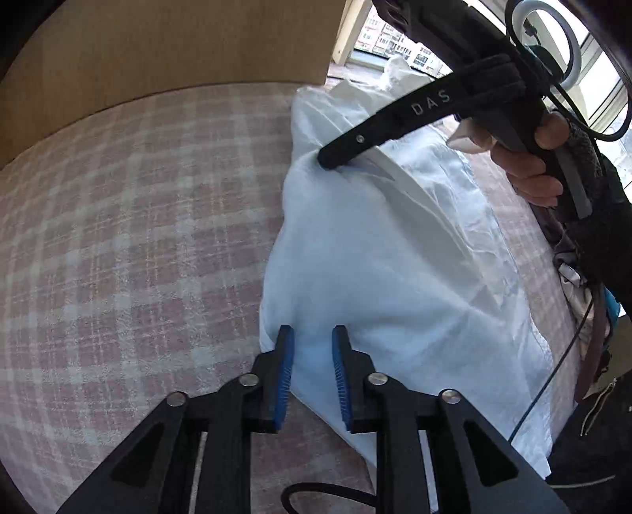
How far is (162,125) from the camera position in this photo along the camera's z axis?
168mm

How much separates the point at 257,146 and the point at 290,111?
0.234 feet

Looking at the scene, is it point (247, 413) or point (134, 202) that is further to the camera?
point (134, 202)

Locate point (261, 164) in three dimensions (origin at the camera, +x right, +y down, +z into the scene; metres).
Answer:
(-0.041, -0.078, 0.175)

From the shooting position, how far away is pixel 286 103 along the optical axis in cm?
22.0

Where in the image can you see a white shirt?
(395, 257)

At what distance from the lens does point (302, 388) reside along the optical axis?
0.392ft

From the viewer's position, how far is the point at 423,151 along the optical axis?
0.703 feet

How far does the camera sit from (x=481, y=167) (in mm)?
293

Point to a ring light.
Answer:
(549, 40)

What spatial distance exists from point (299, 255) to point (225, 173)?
8.9 cm

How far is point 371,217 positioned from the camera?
0.502 feet

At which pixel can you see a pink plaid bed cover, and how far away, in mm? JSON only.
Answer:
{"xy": [138, 237], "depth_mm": 128}

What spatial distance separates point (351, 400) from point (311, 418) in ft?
0.210

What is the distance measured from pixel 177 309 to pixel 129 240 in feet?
0.200

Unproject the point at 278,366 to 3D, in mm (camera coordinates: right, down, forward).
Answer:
(-14, 39, 87)

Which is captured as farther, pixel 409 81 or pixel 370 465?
pixel 409 81

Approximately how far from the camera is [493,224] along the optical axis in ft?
0.729

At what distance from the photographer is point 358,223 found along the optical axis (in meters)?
0.148

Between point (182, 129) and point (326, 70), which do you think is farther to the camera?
point (326, 70)
